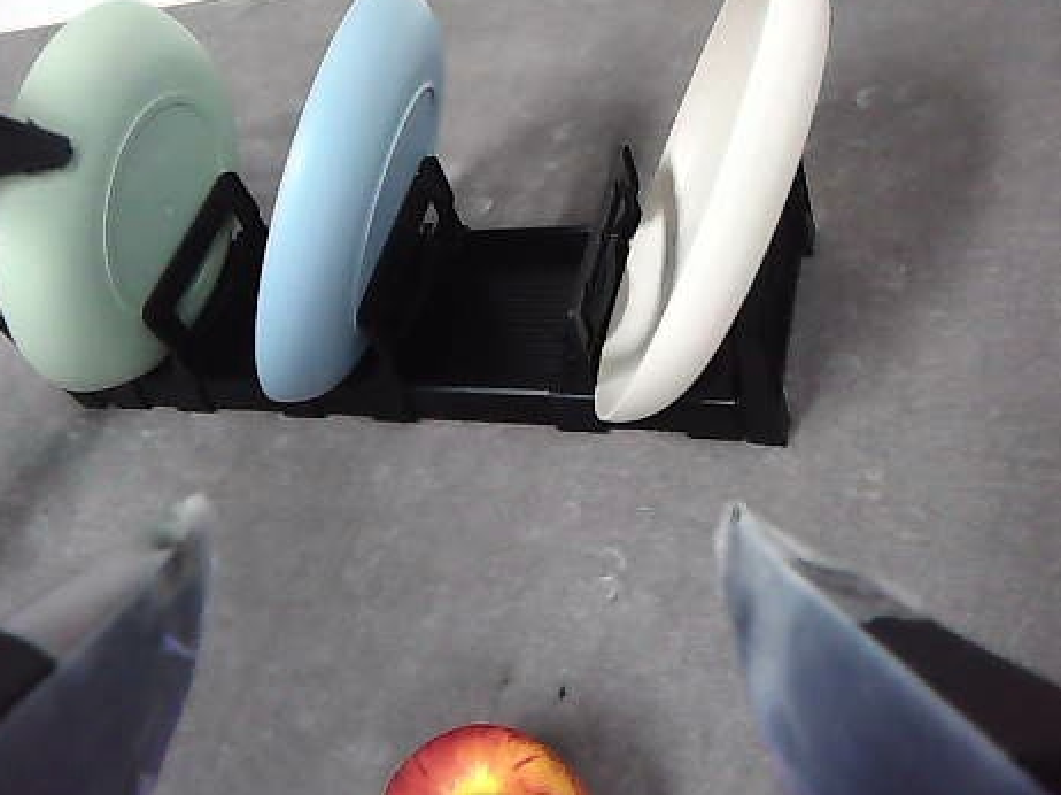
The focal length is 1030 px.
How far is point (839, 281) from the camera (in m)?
0.477
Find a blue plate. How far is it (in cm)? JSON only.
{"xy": [373, 109], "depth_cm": 39.8}
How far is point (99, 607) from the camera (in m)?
0.100
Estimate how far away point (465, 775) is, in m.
0.333
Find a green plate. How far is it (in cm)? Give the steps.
Position in the image: (88, 233)
Endpoints: (37, 369), (169, 19)
Apparent span = sqrt((169 - 37)^2 + (369 - 19)^2) = 374 px
Real span ≈ 18.3 cm
Depth = focal length * real span / apparent span = 1030 * 18.3 / 374 = 50.4 cm
